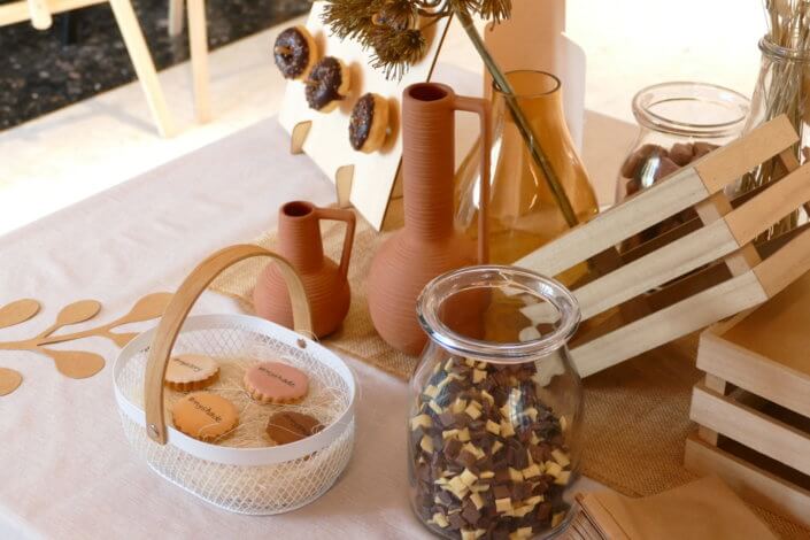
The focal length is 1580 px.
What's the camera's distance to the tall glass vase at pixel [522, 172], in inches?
Close to 65.0 in.
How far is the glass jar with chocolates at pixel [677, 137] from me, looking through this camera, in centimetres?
Roughly 163.9 cm from the viewpoint.
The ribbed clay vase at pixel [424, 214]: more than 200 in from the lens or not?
No.
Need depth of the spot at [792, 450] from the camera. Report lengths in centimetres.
Approximately 140.5 cm.
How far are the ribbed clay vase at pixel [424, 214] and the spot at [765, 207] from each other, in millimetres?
approx 337 mm
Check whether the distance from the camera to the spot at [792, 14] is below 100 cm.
No.
